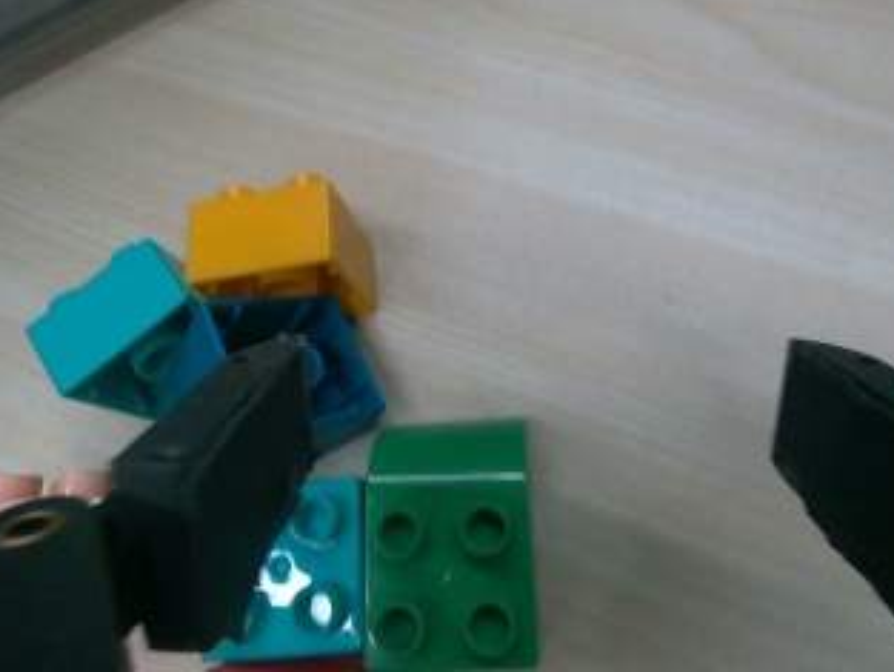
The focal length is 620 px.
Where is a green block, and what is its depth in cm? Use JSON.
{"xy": [452, 619], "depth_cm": 11.3}
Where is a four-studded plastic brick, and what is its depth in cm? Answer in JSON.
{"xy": [304, 607], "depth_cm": 11.6}
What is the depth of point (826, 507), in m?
0.081
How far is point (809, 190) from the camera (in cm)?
15.0
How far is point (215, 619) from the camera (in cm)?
6.5
